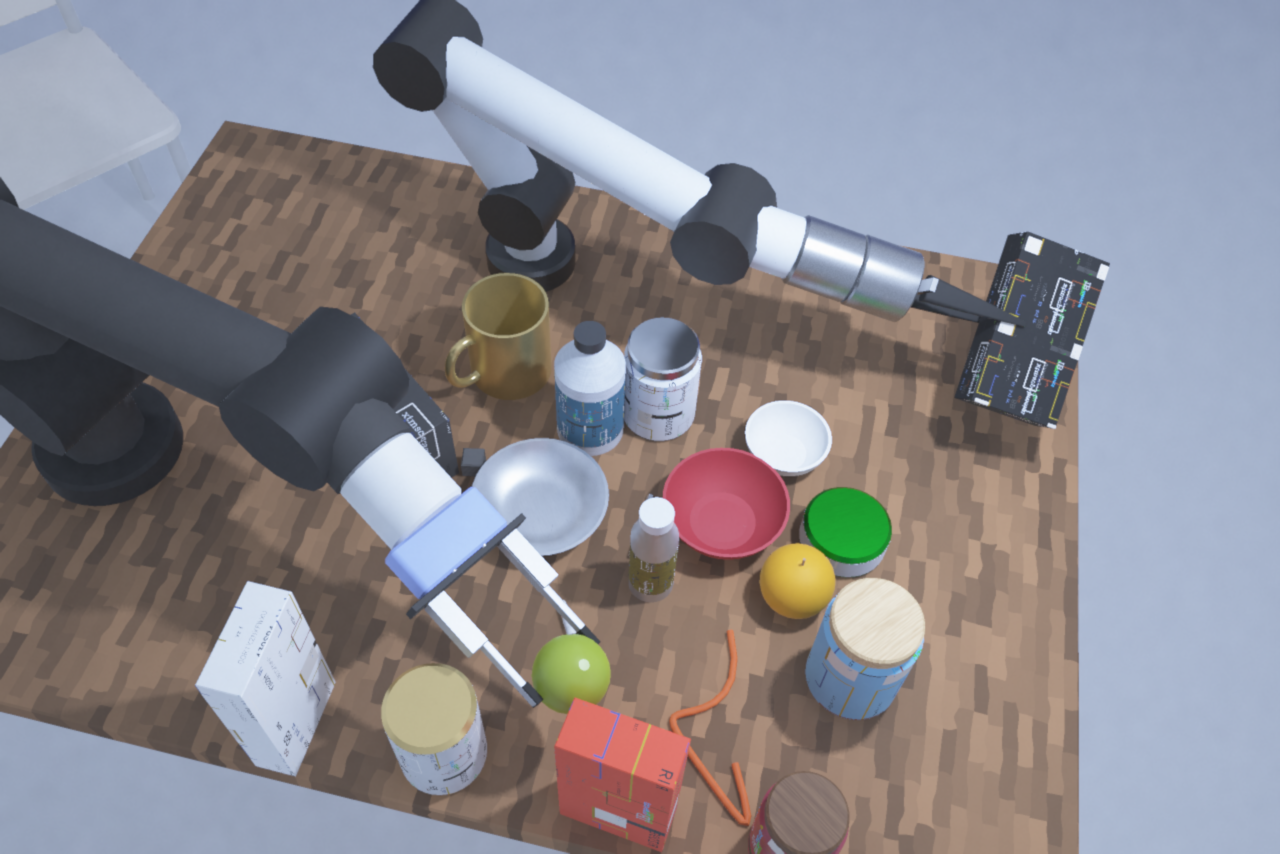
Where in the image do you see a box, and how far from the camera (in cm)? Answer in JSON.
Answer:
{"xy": [619, 773], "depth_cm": 79.1}

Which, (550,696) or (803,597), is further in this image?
(803,597)

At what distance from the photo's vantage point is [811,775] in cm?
84.8

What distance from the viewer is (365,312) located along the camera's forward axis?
1237 mm

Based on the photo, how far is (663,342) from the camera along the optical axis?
1076 mm

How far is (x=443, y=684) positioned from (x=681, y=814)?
0.232m

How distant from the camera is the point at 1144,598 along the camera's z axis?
6.969 feet

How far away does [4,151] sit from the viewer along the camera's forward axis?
206.6 centimetres

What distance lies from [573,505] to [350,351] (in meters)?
0.304

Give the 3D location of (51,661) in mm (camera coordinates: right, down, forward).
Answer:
(-525, 209, 991)

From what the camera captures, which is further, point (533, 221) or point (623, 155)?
point (533, 221)

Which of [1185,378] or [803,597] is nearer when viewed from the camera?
[803,597]

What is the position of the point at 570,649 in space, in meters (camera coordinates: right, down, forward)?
(-0.054, 0.174, 0.870)

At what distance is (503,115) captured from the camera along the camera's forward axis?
106.0cm

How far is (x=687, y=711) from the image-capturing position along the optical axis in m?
0.977

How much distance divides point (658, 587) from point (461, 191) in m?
0.595

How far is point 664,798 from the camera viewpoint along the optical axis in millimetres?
800

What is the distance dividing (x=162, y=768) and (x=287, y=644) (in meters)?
1.220
